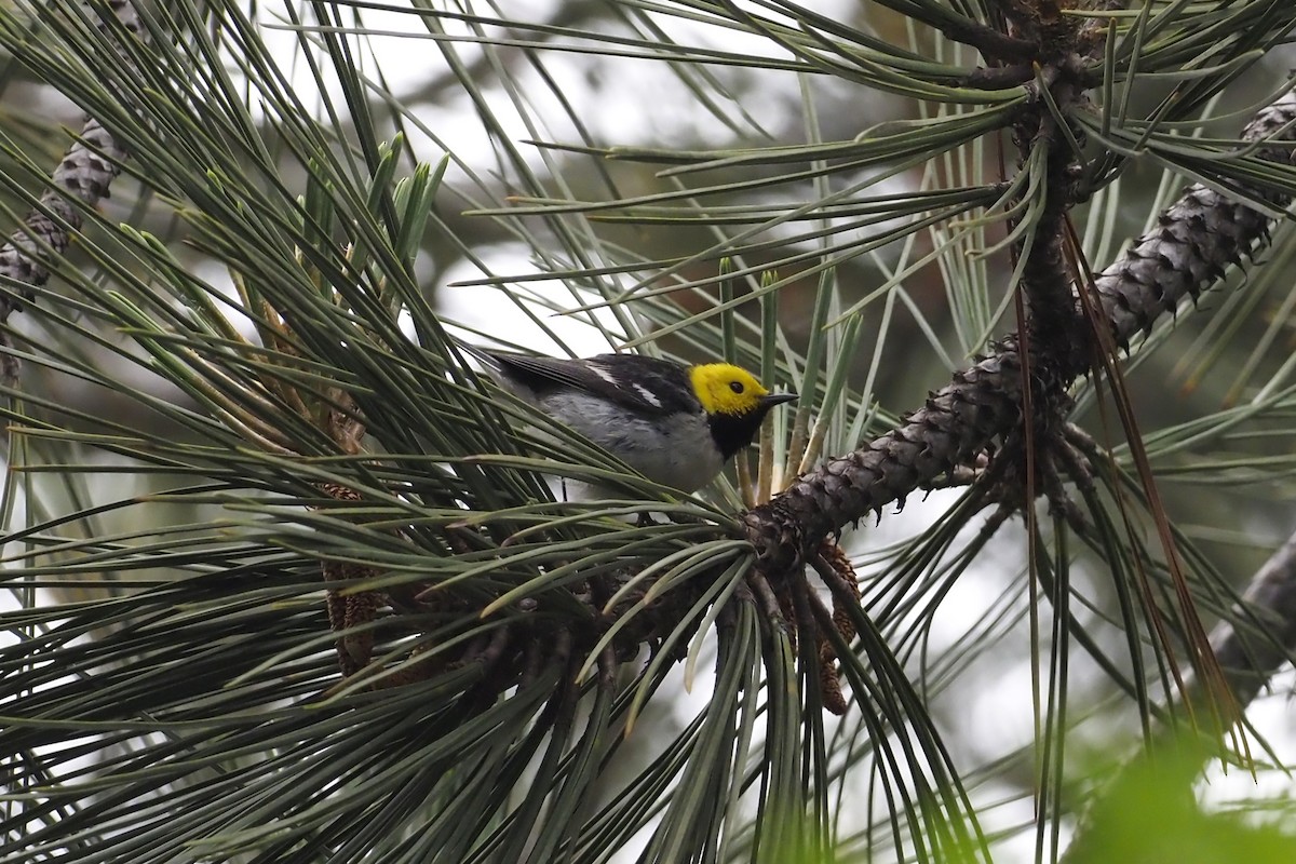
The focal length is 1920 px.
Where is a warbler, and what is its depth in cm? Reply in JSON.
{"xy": [646, 408], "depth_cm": 70.5}
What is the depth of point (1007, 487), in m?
0.527
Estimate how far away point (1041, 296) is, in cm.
48.4
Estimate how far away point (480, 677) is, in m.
0.443
